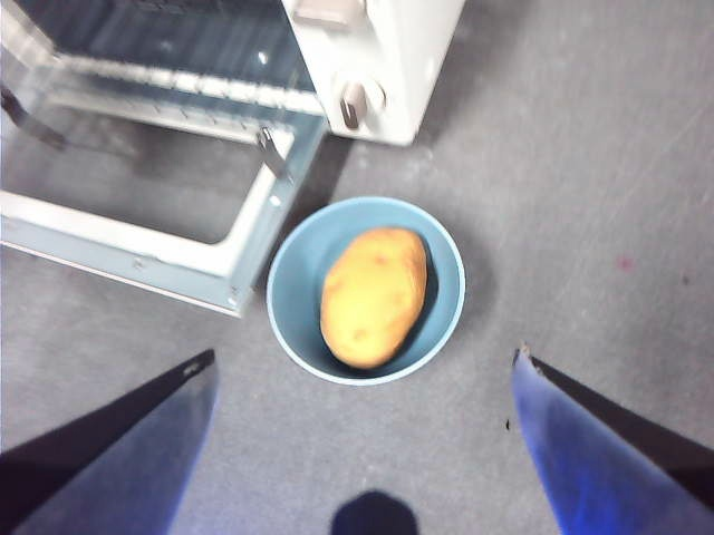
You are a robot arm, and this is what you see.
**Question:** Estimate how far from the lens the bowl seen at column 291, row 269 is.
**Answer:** 33.1 centimetres

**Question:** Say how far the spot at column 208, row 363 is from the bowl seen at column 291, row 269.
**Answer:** 21.5 centimetres

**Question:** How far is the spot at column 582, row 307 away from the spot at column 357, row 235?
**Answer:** 15.6 centimetres

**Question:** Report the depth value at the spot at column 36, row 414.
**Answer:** 36.4 centimetres

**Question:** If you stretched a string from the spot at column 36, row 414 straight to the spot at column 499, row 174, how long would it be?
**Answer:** 38.1 centimetres

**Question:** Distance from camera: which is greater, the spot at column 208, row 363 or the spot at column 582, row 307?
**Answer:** the spot at column 582, row 307

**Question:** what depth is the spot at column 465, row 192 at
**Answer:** 37.7 centimetres

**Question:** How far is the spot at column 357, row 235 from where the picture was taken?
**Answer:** 34.5 centimetres

